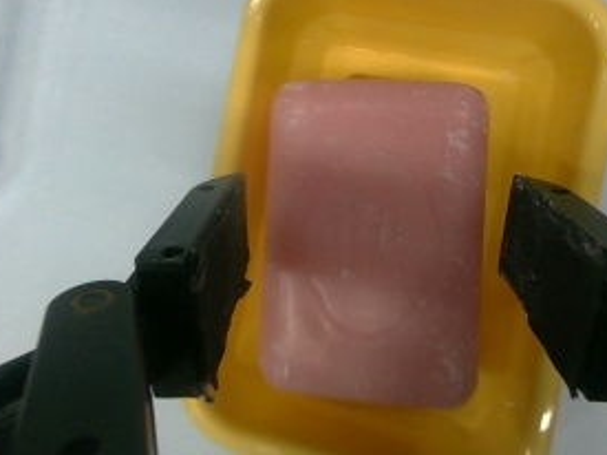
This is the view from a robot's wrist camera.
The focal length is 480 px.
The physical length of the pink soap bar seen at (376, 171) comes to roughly 8 centimeters.
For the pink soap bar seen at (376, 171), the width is 5 centimeters.
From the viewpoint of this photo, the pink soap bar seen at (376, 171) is 11 centimeters away.
